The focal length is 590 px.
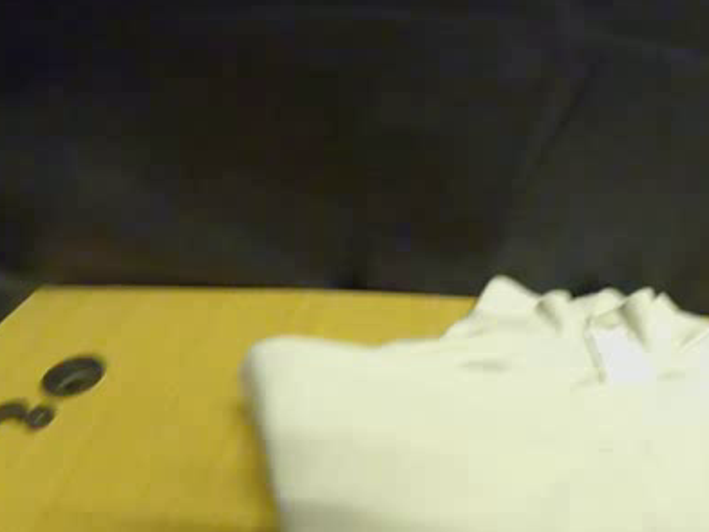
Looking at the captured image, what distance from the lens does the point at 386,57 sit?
0.337m

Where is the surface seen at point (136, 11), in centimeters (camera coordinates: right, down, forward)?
(-14.7, -19.4, 32.6)

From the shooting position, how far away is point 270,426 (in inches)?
10.34

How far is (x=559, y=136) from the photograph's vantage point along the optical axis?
354 mm

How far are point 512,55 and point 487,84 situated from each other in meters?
0.027

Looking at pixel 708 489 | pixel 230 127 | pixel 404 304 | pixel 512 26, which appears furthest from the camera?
pixel 404 304

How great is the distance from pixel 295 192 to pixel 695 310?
34.7 centimetres

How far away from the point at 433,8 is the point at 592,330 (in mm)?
278

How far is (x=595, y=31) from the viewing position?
0.299 meters

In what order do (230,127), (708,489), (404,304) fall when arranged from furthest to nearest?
(404,304), (230,127), (708,489)

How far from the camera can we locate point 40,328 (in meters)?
0.480

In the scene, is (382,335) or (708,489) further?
(382,335)

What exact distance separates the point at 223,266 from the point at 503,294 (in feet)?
0.774

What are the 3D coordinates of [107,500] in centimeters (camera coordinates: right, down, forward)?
(-15.0, 14.1, 28.8)

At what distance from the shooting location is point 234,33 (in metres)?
0.336

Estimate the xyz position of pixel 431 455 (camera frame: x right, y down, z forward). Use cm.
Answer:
(3.6, 10.4, 26.5)

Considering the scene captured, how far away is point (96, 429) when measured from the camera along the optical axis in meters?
0.348

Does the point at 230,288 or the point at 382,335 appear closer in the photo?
the point at 382,335

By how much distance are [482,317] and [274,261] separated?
0.584 feet

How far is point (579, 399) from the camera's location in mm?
326

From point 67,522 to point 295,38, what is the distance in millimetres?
342

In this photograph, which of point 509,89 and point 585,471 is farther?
point 509,89

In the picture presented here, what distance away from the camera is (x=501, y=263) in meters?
0.442
